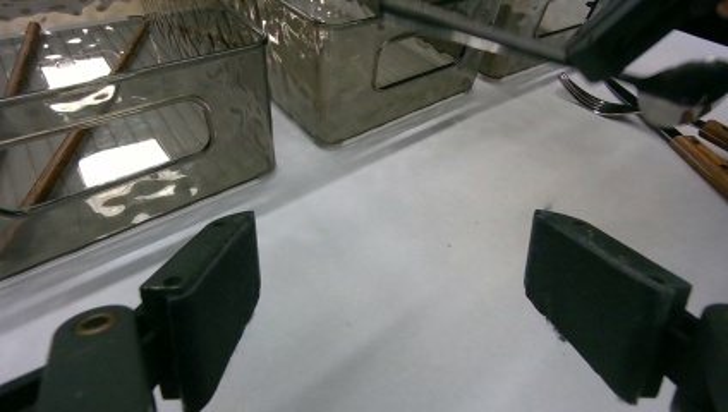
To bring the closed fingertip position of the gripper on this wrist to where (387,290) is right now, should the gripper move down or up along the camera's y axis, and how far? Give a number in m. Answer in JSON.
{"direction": "down", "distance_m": 0.031}

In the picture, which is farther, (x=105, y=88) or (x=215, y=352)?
(x=105, y=88)

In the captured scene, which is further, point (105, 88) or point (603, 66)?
point (603, 66)

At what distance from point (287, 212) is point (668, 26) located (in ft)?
0.63

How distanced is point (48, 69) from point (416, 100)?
0.887ft

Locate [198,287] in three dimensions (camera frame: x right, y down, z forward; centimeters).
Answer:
(-2.9, 1.4, 6.6)

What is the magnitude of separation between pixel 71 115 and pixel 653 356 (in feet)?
0.59

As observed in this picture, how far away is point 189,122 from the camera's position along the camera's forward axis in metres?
0.24

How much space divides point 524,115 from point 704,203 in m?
0.12

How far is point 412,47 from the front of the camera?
342 millimetres

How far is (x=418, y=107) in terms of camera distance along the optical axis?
26.9 cm

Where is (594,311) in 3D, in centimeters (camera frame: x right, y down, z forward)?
(4.6, 2.1, 7.4)

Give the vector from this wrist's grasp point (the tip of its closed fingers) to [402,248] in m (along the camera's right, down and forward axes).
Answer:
(0.010, 0.013, 0.075)

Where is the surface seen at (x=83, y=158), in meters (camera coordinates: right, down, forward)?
(-0.159, -0.027, 0.209)

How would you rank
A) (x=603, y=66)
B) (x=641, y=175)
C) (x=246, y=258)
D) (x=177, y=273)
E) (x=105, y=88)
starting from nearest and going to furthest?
1. (x=177, y=273)
2. (x=246, y=258)
3. (x=105, y=88)
4. (x=603, y=66)
5. (x=641, y=175)

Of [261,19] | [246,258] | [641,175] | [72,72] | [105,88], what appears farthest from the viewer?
[72,72]

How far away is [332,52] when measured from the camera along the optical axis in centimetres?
19.3

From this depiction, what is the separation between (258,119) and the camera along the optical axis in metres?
0.19

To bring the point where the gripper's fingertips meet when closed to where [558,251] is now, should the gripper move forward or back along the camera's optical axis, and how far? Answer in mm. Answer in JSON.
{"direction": "back", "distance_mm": 32}

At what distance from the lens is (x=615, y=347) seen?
6.9 cm

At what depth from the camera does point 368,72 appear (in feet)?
0.71

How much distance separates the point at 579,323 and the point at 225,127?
0.530 feet

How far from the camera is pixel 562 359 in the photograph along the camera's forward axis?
0.15 meters

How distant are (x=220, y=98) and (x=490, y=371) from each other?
163 mm

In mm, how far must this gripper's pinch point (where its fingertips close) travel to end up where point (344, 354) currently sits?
65

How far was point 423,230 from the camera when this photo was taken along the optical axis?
0.647ft

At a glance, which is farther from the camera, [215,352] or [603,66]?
[603,66]
